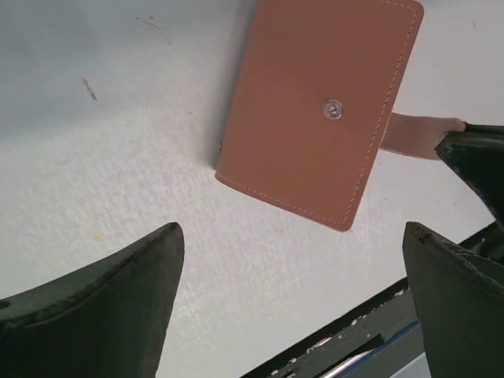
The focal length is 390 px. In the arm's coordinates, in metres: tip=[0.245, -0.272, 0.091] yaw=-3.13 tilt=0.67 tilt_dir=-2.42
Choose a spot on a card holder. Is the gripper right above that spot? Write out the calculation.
Card holder: pixel (333, 34)
Spot straight below the gripper: (229, 171)
Error right in the picture ~ 0.044 m
Error up in the picture ~ 0.064 m
Picture right, in the arm's axes = (cos(yaw), sin(yaw)) = (cos(-3.13), sin(-3.13)) = (-1.000, -0.012)
Picture up, in the arm's axes = (-sin(yaw), cos(yaw)) = (0.012, -1.000)
Move = error right * picture right + error up * picture up = 0.044 * (-1.000, -0.012) + 0.064 * (0.012, -1.000) = (-0.043, -0.065) m
Goal = tip + move = (0.245, -0.272) + (-0.043, -0.065) = (0.202, -0.337) m
Distance to move = sqrt((-0.043)**2 + (-0.065)**2) = 0.078 m
Lined up (within 0.02 m)? 0.078 >= 0.02, so no
